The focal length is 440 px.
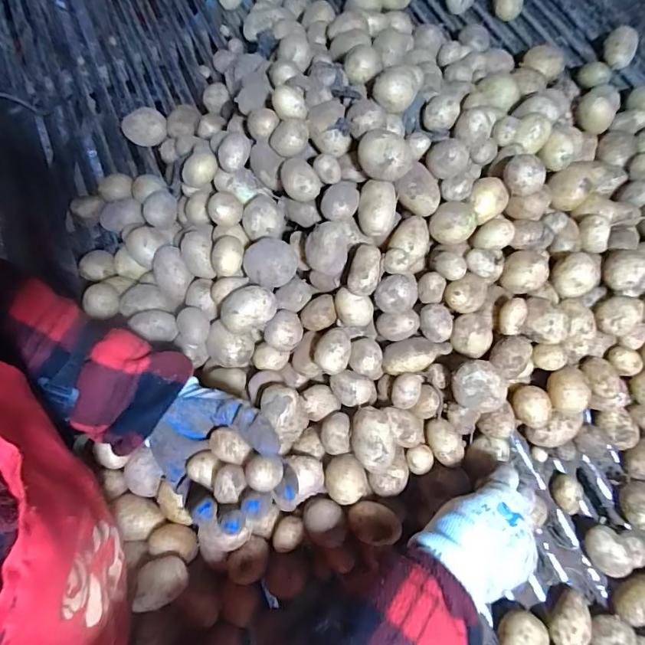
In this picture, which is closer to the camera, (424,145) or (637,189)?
(424,145)

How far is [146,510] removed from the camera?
0.477 metres

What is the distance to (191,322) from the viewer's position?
19.21 inches

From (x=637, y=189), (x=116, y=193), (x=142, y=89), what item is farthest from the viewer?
(x=142, y=89)

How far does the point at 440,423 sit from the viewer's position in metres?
0.485

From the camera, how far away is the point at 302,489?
17.46 inches

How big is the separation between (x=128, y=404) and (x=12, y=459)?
17.1 cm

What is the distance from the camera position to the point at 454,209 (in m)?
0.472

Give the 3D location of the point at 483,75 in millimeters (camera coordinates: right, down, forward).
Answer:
(230, -352, 628)

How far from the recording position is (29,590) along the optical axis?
8.17 inches

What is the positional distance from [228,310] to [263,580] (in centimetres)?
27.7

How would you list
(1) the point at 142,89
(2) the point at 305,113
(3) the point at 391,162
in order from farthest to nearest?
(1) the point at 142,89 → (2) the point at 305,113 → (3) the point at 391,162

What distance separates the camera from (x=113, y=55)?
0.762m

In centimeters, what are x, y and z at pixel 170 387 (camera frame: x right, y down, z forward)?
(-14.0, 6.0, 40.7)

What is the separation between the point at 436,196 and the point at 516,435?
291 mm

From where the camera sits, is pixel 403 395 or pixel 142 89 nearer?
pixel 403 395

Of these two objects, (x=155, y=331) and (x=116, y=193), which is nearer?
(x=155, y=331)

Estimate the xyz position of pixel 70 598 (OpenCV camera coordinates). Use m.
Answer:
(-0.142, 0.156, 0.248)

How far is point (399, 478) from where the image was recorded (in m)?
0.462

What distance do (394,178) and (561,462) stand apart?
374 millimetres

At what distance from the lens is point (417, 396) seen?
1.521ft

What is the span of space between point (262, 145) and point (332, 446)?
339mm

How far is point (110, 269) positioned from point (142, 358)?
233 millimetres
